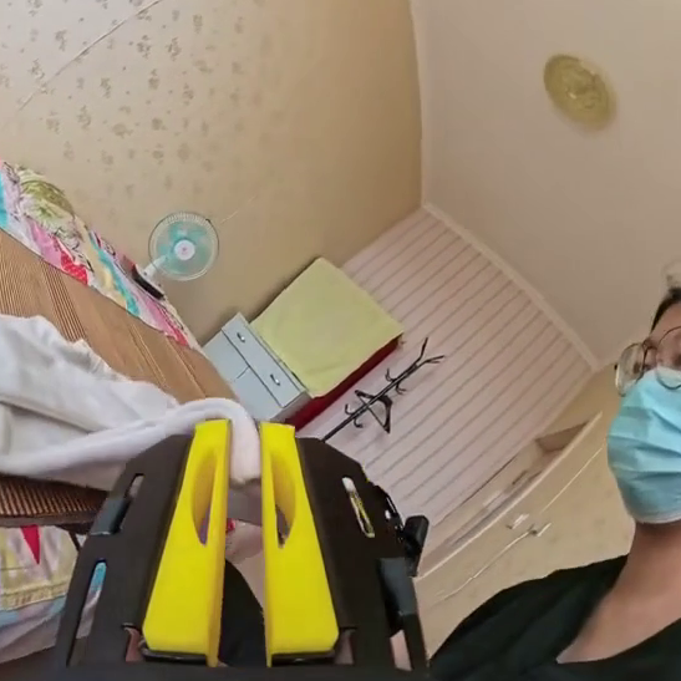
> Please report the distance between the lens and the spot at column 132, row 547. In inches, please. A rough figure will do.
Depth: 2 inches.
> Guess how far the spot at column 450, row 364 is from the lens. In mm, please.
It's 2962 millimetres away.
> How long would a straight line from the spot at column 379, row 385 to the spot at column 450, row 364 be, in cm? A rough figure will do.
Approximately 64 centimetres.
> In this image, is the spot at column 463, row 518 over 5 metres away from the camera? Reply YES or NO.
NO.
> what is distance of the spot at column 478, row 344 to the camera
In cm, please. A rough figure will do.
It's roughly 301 centimetres from the lens.
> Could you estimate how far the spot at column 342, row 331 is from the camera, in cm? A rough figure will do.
Looks like 277 centimetres.
